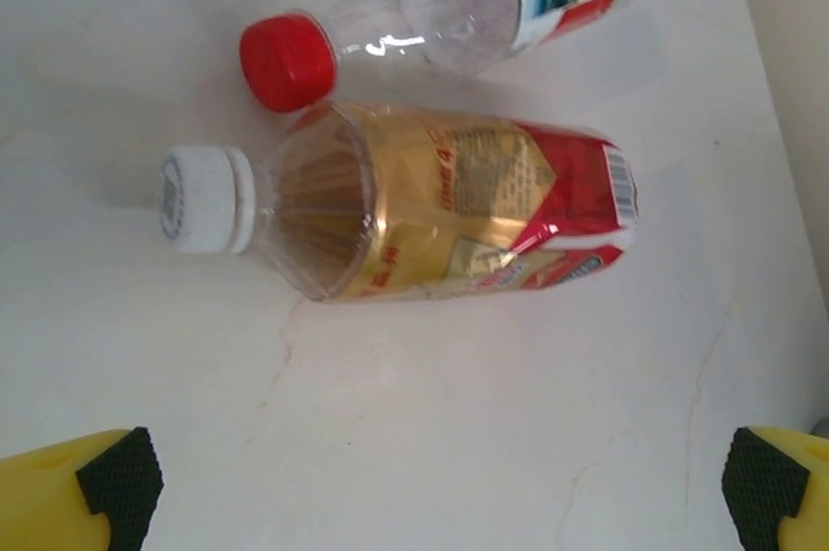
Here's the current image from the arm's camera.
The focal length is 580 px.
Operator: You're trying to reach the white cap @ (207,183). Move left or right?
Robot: left
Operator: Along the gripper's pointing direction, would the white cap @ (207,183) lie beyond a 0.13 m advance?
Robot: no
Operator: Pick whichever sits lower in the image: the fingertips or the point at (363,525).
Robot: the point at (363,525)
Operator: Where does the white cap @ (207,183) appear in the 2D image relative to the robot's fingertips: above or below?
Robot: above
